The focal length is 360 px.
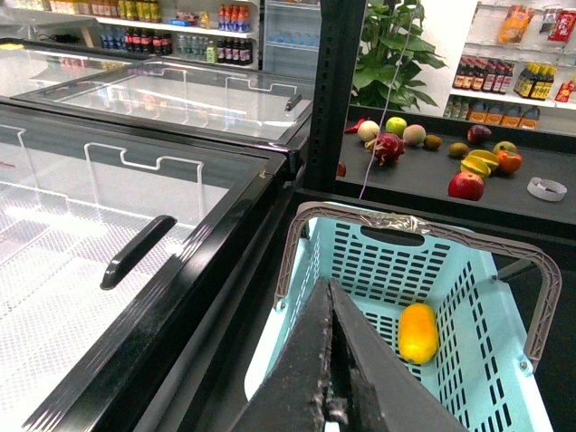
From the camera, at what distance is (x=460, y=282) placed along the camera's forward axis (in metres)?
0.583

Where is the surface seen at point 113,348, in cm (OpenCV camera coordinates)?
(-19.9, 15.1, 40.7)

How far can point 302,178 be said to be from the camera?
945mm

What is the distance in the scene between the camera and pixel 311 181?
3.020 ft

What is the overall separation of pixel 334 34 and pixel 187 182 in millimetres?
491

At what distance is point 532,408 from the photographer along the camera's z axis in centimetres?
34.9

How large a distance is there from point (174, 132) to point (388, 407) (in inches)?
38.32

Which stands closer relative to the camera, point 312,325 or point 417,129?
point 312,325

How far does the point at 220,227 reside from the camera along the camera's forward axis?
624 mm

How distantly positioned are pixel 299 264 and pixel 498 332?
257 millimetres

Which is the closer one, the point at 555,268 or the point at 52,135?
the point at 555,268

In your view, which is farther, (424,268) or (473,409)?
(424,268)

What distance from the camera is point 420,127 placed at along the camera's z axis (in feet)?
4.631

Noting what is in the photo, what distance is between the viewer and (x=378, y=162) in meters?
1.273

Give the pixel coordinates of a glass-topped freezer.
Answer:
[108,216]

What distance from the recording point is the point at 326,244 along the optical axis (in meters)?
0.667

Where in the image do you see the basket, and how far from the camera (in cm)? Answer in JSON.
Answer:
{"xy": [509, 379], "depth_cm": 38.7}

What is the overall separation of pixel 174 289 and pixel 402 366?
1.526ft

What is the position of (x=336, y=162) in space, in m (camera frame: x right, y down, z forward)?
(0.126, -0.138, 0.941)
